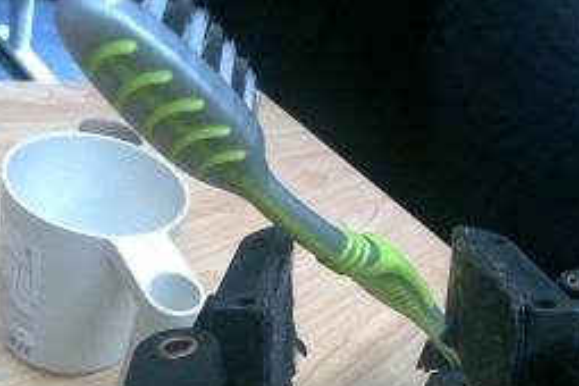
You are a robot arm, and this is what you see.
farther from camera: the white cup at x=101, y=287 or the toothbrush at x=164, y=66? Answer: My answer is the white cup.
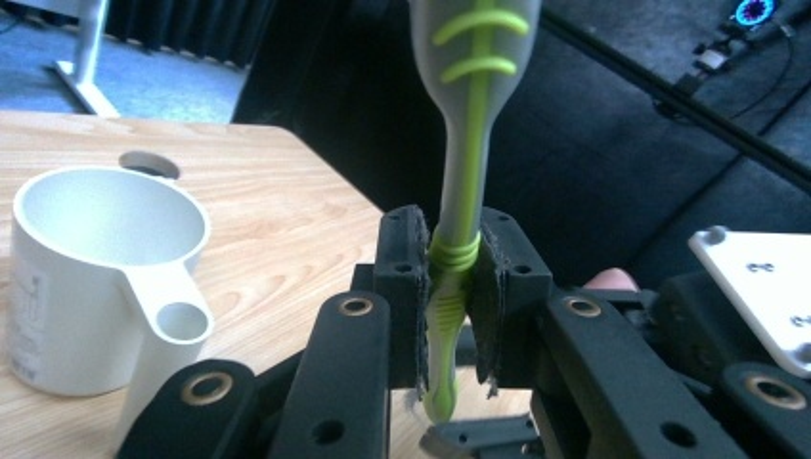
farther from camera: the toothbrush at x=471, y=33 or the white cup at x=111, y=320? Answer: My answer is the white cup.
